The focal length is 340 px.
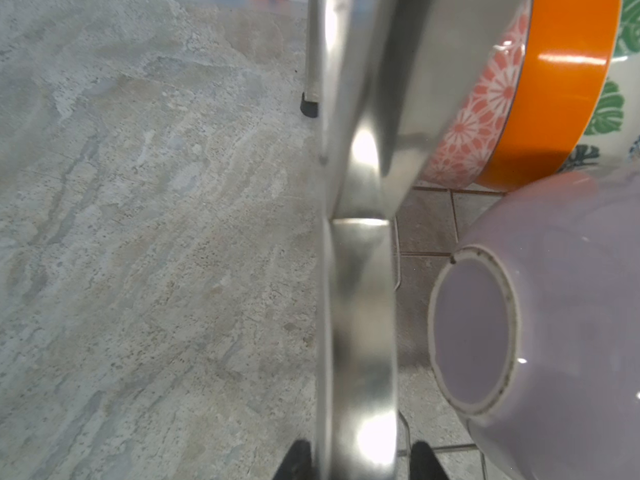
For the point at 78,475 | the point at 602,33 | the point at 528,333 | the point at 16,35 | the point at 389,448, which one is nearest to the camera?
the point at 389,448

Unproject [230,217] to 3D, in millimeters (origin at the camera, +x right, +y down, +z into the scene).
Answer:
(-54, -12, 225)

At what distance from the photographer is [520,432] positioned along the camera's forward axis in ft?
0.272

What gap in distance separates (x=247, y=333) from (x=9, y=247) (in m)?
0.131

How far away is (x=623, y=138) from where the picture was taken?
0.119m

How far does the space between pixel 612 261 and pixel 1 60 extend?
338mm

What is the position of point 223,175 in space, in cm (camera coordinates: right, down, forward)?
(-6.0, -3.8, 23.5)

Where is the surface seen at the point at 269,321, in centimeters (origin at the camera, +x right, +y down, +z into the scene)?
(-2.8, 4.5, 20.2)

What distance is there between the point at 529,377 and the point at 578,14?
0.109m

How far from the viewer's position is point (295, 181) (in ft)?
0.784

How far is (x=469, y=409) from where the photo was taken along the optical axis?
95 millimetres

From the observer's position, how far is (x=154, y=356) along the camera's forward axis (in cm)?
19.1

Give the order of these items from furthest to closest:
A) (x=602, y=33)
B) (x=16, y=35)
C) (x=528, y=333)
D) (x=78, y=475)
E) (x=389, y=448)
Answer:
(x=16, y=35) → (x=78, y=475) → (x=602, y=33) → (x=528, y=333) → (x=389, y=448)

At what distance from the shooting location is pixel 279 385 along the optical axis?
19.0cm

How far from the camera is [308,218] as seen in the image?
0.230 m

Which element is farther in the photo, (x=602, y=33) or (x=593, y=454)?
(x=602, y=33)

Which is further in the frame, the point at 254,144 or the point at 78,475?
the point at 254,144

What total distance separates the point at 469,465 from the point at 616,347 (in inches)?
5.83

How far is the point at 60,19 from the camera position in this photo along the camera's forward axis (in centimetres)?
26.9

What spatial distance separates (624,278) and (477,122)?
7.0 cm

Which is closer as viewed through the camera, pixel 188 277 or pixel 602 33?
pixel 602 33

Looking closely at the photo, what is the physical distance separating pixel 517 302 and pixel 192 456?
169 mm

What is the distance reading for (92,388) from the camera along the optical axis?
184 millimetres
